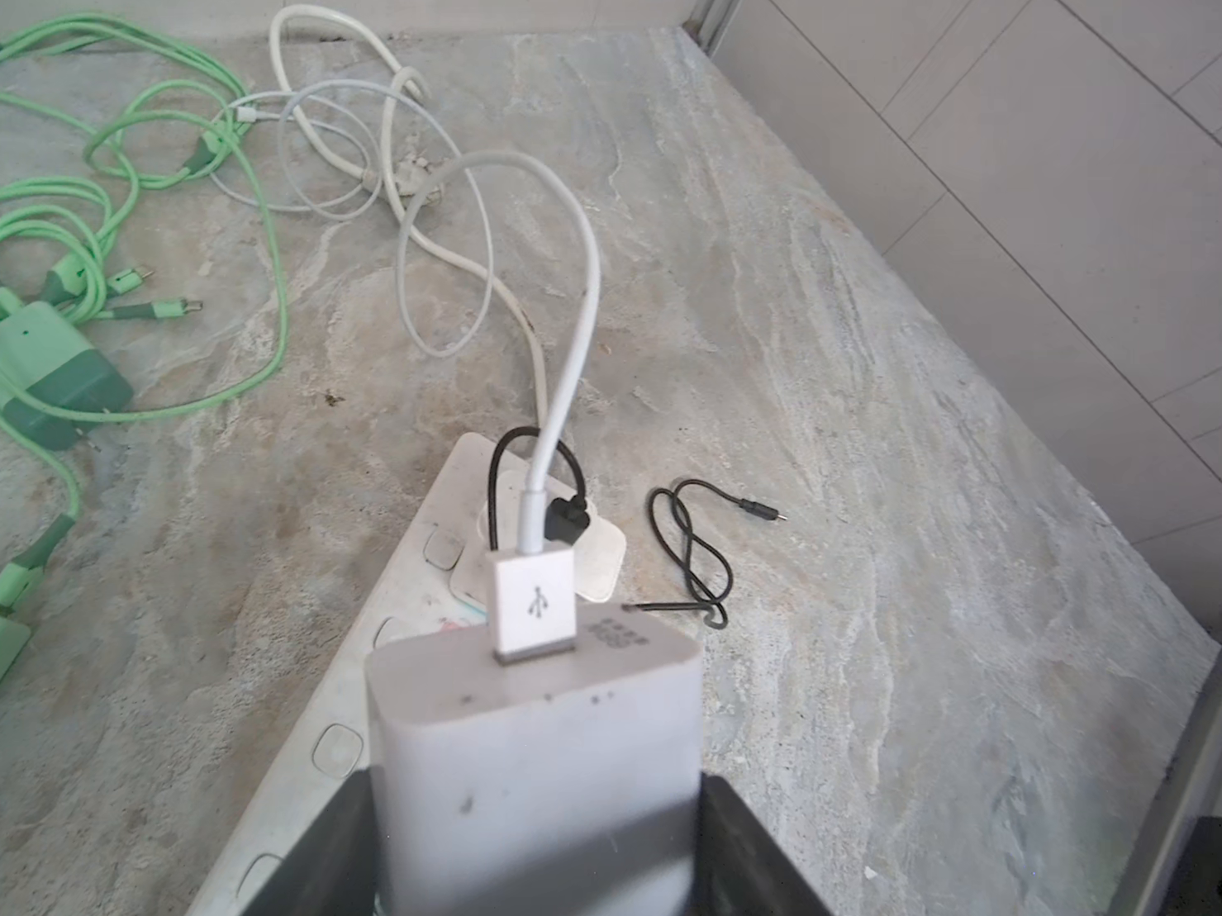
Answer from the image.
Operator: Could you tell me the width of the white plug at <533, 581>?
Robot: 0.013m
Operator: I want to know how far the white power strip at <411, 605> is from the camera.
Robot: 0.227m
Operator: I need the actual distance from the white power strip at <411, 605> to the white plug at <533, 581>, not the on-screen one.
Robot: 0.160m
